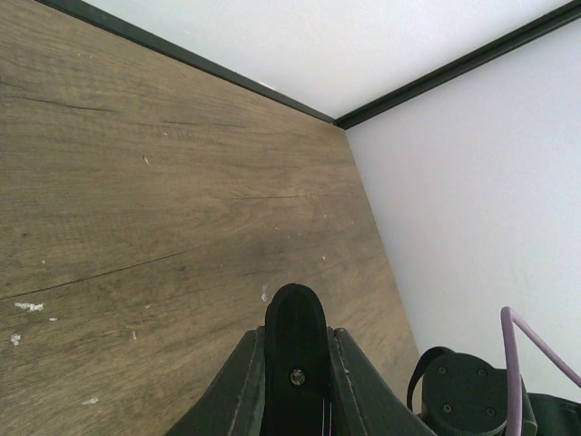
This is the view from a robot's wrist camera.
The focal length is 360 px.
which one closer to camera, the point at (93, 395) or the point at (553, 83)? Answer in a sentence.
When the point at (93, 395) and the point at (553, 83) are compared by distance to the camera, the closer is the point at (93, 395).

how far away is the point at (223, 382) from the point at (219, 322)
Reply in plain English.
Straight-line distance, the point at (219, 322) to the point at (223, 382): 28.6 cm.

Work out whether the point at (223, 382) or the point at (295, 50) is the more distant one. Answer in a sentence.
Out of the point at (223, 382) and the point at (295, 50), the one further from the camera is the point at (295, 50).

